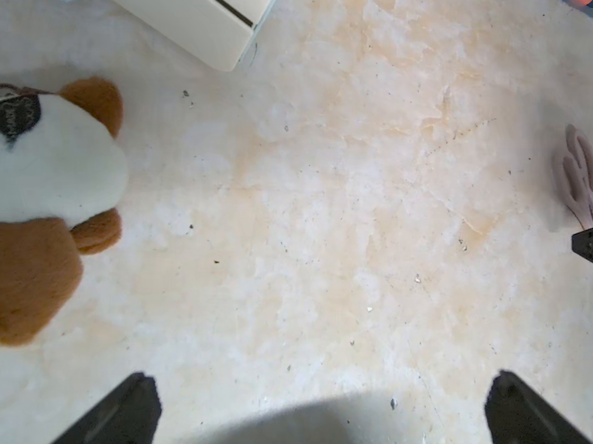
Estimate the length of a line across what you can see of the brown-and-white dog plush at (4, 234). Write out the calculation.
True size ≈ 8.7 cm
Opposite edges: (1, 343), (9, 96)
Size in pixels = sqrt((9 - 1)^2 + (343 - 96)^2) = 247 px
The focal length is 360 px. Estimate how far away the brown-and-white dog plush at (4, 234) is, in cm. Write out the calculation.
Distance = focal length * true size / size in pixels = 360 * 8.7 / 247 = 12.7 cm
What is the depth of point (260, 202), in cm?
21.5
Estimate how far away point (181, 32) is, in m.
0.189
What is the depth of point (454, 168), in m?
0.295
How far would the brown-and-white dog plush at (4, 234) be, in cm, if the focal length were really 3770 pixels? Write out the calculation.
Distance = focal length * true size / size in pixels = 3770 * 8.7 / 247 = 132.8 cm
